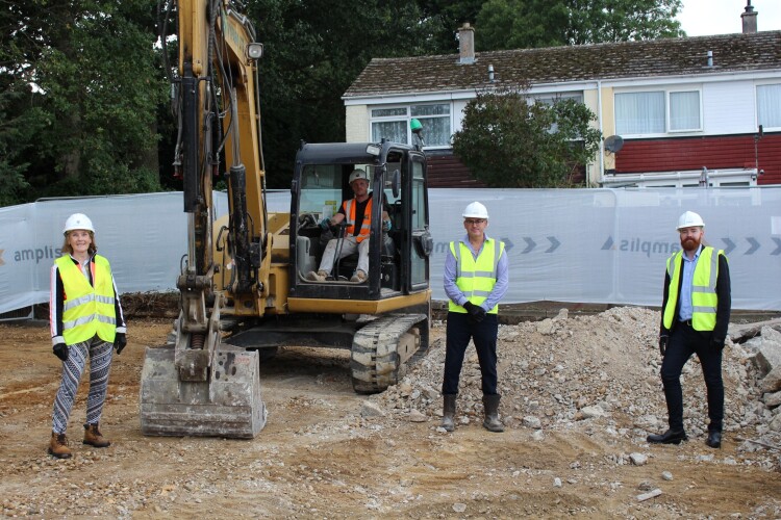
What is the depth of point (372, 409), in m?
8.086
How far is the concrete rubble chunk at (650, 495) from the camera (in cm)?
583.8
